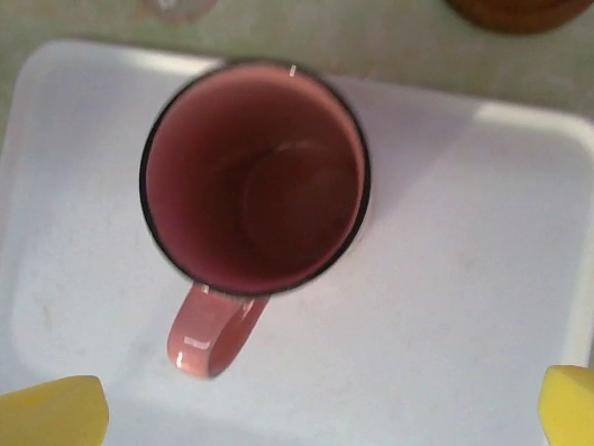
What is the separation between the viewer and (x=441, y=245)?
10.12 inches

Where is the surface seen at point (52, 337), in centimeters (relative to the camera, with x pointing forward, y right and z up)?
(29.8, -16.4, -7.7)

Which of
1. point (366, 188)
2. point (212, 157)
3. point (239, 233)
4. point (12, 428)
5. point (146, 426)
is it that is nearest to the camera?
point (12, 428)

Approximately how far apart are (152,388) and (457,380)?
7.52 inches

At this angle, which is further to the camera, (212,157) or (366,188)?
(212,157)

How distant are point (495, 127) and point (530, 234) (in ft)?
0.216

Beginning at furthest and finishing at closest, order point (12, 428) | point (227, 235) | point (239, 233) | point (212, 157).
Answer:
point (239, 233) > point (227, 235) > point (212, 157) > point (12, 428)

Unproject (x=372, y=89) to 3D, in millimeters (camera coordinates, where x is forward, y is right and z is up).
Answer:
(267, 46, 82)

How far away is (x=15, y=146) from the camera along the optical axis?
1.011ft

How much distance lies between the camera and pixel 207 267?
0.175 m

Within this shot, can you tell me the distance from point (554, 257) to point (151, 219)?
219mm

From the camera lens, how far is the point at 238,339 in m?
0.179

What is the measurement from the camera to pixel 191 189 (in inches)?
7.77

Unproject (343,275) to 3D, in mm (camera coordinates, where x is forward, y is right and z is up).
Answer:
(267, 28, -32)

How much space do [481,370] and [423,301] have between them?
5.1 cm

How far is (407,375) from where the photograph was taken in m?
0.258

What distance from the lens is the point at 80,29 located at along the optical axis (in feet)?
1.009

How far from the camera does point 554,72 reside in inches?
9.95

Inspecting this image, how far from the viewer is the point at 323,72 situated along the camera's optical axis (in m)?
0.277

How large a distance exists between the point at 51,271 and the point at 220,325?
0.629ft

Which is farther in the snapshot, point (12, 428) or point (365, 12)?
point (365, 12)

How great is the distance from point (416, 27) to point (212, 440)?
0.947 ft

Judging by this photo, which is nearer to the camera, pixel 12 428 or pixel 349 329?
pixel 12 428
